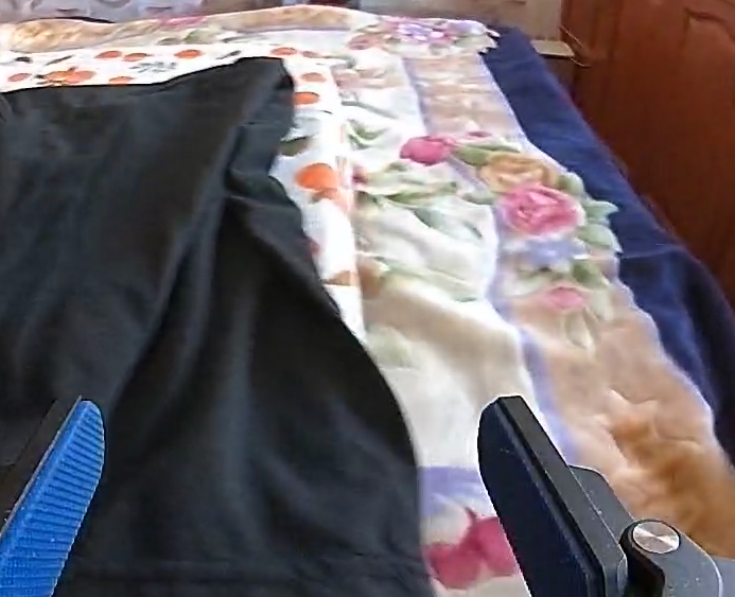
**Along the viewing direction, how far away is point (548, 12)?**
208.7 centimeters

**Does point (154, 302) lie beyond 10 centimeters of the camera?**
Yep

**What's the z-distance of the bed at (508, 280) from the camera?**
73.2 centimeters

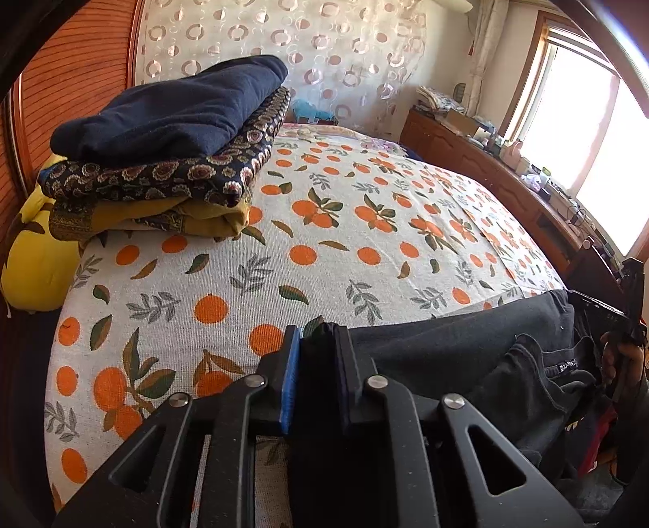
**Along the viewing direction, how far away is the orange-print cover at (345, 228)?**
22.2 centimeters

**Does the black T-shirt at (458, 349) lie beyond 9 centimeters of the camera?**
Yep

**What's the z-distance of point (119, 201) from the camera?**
12.6 centimeters

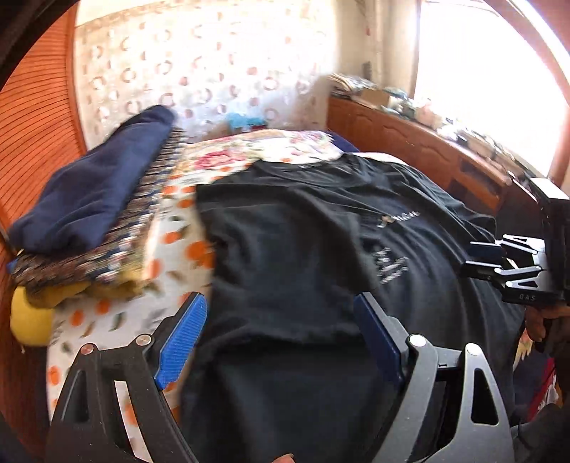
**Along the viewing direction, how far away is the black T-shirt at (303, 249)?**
22.5 centimeters

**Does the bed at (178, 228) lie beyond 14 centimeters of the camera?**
Yep

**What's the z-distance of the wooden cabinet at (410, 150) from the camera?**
127.8 centimeters

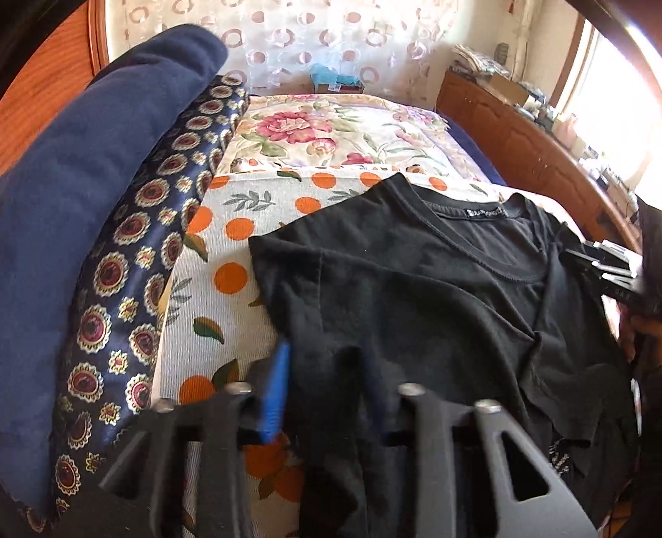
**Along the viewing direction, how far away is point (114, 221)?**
7.2 centimeters

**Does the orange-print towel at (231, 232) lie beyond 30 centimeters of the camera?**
Nope

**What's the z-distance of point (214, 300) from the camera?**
13.0 centimeters

